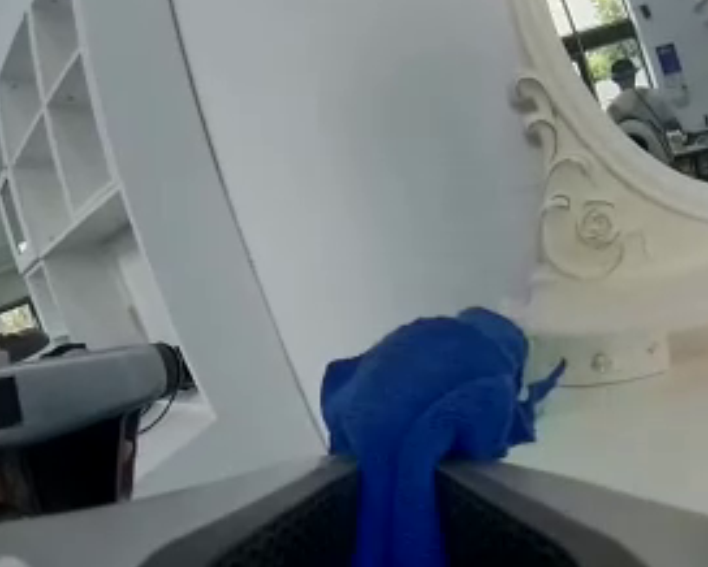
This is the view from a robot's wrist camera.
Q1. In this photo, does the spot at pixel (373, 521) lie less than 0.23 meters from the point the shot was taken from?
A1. yes

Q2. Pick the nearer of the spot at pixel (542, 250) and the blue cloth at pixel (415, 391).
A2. blue cloth at pixel (415, 391)

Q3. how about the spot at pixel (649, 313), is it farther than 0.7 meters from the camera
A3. no

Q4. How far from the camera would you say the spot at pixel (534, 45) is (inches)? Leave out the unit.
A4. 17

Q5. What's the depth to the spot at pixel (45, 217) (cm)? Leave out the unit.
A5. 110

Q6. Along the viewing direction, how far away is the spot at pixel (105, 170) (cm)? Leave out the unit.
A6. 92

